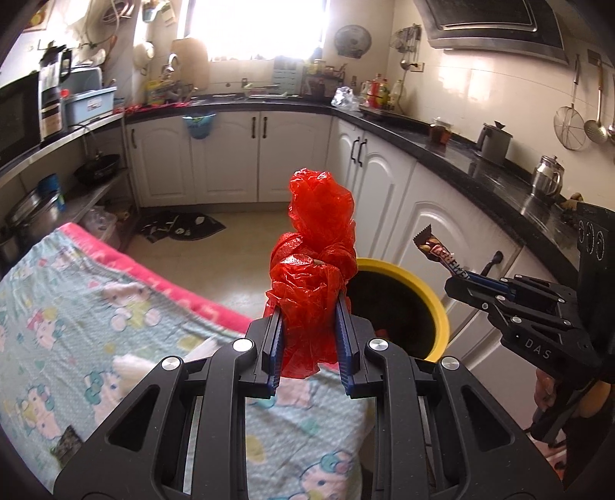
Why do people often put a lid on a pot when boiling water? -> A lid traps heat and steam, so the water boils faster.
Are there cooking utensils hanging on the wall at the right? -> Yes, a strainer and ladle-like utensils hang there.
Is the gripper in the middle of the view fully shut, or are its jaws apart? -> Its jaws are apart, with a crumpled red plastic bag between them.
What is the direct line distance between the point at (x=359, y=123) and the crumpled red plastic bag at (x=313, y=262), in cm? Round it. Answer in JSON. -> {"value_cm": 90}
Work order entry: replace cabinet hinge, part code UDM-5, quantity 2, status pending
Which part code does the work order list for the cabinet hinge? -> The work order lists part code UDM-5.
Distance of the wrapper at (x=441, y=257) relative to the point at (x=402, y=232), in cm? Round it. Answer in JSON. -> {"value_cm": 55}
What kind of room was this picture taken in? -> It was taken in a kitchen with white cabinets and dark countertops.
